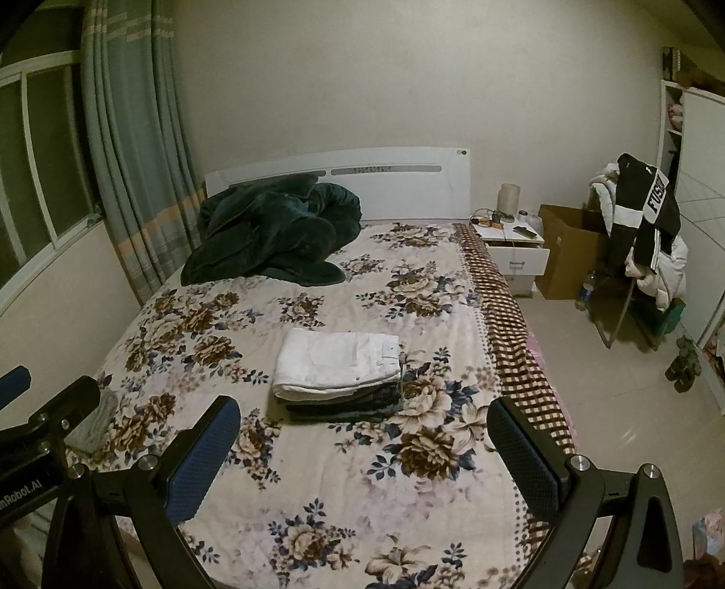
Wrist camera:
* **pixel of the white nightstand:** 514,251
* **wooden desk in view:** N
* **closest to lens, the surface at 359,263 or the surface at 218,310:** the surface at 218,310
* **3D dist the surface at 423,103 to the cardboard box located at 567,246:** 1.40 m
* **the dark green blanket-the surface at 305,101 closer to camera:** the dark green blanket
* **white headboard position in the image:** 403,179
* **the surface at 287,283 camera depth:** 1.44 m
